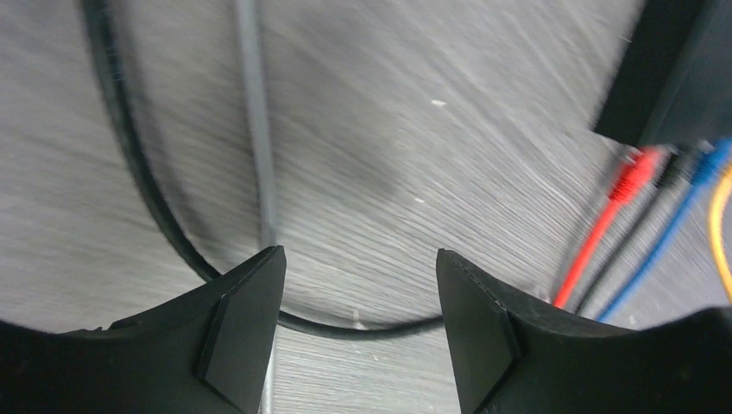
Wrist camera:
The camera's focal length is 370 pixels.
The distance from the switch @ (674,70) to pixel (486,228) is 105 mm.
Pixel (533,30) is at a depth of 149 mm.
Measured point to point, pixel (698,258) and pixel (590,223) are 173 mm apart.
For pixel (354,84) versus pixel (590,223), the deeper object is pixel (590,223).
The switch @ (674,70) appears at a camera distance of 154 mm.
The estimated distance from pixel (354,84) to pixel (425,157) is 47 mm.
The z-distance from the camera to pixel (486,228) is 202 mm.
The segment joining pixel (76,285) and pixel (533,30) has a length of 203 mm.
